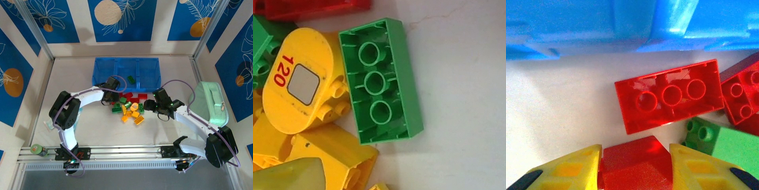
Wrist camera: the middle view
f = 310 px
<question>The upturned green lego @ (378,81) length (centimeters)?</question>
<answer>6.3 centimetres.</answer>
<question>Tell me if the upturned green lego @ (378,81) would slide into a 8 centimetres opening without touching the sides. Reply YES or NO.</question>
<answer>YES.</answer>
<question>How far off is the upturned green lego @ (378,81) from whoever took this picture (centimeters)?</question>
<answer>17.4 centimetres.</answer>
